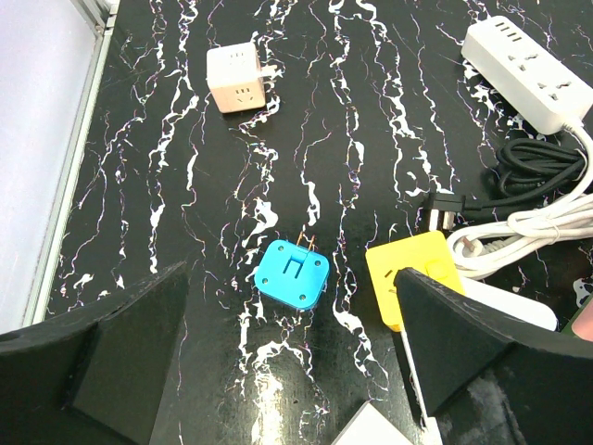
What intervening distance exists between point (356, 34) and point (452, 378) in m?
0.485

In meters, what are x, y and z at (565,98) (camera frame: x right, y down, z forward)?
(0.264, -0.125, 0.352)

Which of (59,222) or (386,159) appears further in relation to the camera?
(59,222)

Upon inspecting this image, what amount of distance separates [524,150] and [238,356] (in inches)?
13.68

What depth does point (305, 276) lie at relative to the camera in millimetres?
344

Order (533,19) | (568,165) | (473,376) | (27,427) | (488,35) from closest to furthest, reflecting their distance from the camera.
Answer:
(27,427)
(473,376)
(568,165)
(488,35)
(533,19)

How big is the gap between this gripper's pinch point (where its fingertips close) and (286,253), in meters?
0.206

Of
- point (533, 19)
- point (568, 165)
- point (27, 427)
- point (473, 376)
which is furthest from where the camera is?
point (533, 19)

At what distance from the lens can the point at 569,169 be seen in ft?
1.108

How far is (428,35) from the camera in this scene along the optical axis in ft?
1.518

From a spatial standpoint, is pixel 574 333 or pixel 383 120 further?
pixel 383 120

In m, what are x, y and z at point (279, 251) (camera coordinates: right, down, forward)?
(-0.018, 0.025, 0.357)

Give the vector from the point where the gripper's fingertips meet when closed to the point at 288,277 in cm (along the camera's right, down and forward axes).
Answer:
(-0.7, 3.0, 19.6)

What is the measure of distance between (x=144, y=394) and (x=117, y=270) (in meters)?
0.319

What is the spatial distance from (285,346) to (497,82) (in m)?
0.368

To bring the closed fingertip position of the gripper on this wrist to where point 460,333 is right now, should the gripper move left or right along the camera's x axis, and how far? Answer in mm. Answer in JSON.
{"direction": "right", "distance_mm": 44}

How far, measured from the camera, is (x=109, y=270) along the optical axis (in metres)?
0.389

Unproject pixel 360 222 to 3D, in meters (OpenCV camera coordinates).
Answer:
(0.066, -0.004, 0.376)

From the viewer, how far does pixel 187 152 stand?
0.436 m

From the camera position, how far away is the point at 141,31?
53.1 cm

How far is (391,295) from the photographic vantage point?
261 millimetres

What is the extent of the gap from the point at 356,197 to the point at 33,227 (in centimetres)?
39.5

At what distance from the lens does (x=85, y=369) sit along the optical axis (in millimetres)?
77

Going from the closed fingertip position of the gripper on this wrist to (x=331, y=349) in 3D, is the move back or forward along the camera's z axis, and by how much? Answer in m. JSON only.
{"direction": "forward", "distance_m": 0.183}

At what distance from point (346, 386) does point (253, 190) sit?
222mm

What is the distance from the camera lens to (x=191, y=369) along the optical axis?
34.0 centimetres

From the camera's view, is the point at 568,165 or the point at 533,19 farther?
the point at 533,19
